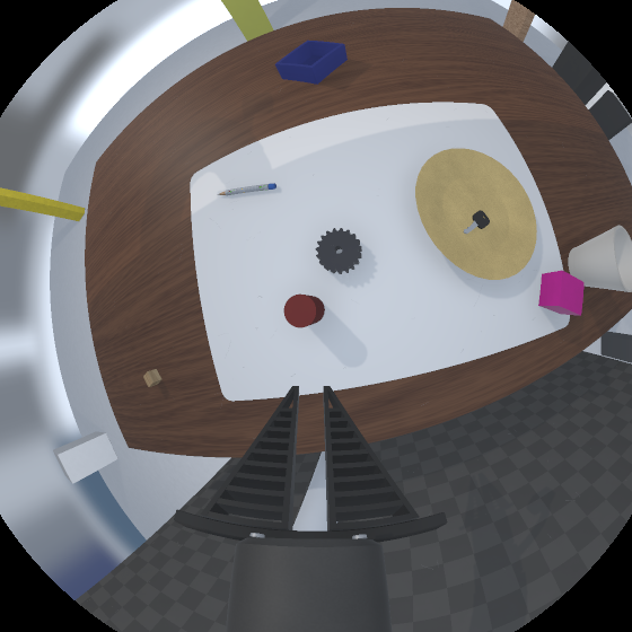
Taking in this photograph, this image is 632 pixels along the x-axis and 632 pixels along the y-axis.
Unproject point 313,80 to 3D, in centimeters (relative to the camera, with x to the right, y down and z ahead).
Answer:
(-0.5, -40.6, 25.4)

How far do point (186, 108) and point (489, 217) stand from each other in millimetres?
637

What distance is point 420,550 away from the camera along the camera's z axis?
0.743ft

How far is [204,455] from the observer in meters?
0.339

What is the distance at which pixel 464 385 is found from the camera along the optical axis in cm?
24.4

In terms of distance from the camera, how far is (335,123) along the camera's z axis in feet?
0.851

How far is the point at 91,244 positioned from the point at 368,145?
71.3cm

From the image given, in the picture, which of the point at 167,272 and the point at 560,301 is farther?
the point at 167,272

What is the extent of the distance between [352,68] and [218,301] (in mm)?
481

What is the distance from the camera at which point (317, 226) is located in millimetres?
274

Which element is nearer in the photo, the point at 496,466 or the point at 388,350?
the point at 388,350

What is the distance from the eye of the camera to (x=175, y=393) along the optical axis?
1.124 ft

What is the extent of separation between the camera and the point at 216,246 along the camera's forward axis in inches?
12.09

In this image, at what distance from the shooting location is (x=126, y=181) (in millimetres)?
367

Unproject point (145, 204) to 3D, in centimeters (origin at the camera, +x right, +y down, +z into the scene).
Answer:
(-35.1, -22.8, 34.7)

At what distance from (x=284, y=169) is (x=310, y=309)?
0.208 meters

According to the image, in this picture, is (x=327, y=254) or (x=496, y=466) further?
(x=496, y=466)
